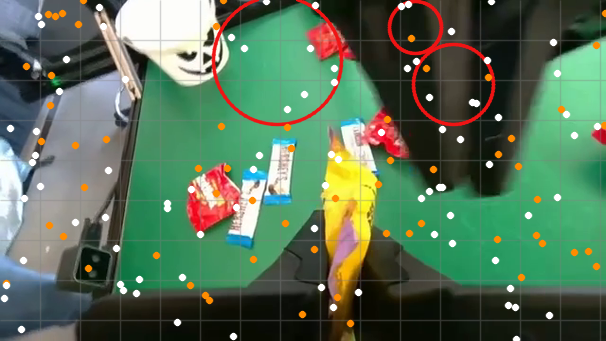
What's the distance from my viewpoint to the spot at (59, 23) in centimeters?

130

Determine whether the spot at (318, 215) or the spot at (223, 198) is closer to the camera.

spot at (318, 215)

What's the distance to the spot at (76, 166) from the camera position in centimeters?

172

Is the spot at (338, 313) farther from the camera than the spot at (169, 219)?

No.

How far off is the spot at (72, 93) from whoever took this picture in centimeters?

212

